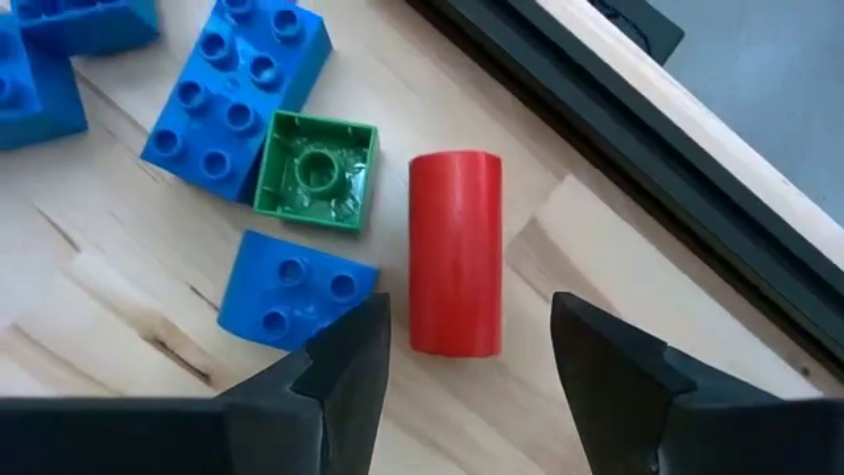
Seen from in front of a backlit sign showing this photo, does the red cylinder at 455,251 appear to the right or left of the blue blocks?
right
Would a sideways shift to the camera's right take the gripper toward or away from the green block at 314,169?
away from
If a cover slid in from the right edge of the image, would the blue blocks be hidden after or before the red cylinder at 455,251?
after
